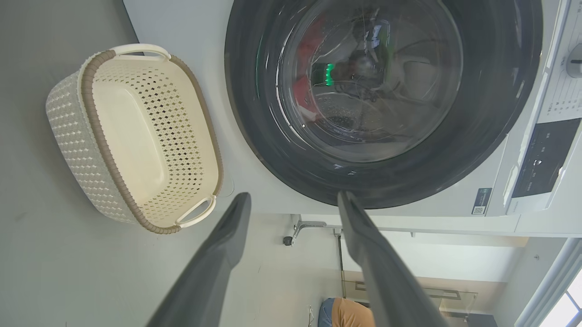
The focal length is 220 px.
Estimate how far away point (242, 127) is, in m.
0.405
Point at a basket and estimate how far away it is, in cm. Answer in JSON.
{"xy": [128, 111], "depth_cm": 43.2}
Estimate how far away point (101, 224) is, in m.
0.403
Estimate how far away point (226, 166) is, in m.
0.499
